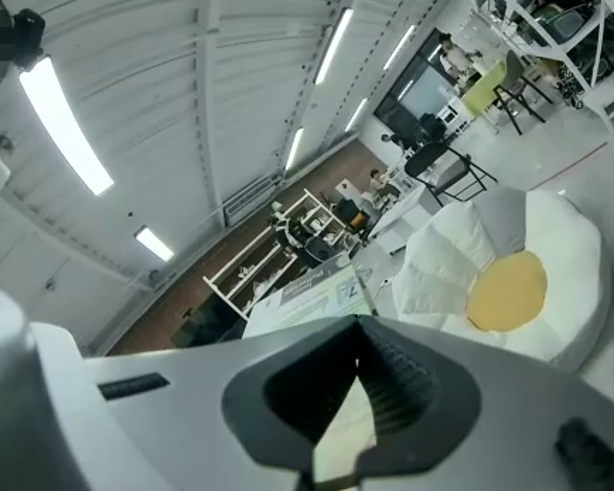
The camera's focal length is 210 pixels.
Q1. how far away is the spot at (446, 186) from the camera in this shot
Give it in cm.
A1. 181.2 cm.

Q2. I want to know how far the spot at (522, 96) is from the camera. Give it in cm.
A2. 153.2 cm.

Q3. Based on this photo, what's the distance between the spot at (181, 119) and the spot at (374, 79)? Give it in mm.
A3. 4892 mm.

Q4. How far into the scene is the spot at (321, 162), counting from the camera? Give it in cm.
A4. 589.1 cm.

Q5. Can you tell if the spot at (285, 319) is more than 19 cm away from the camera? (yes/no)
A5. Yes.

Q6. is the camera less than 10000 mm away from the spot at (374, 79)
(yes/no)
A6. Yes.

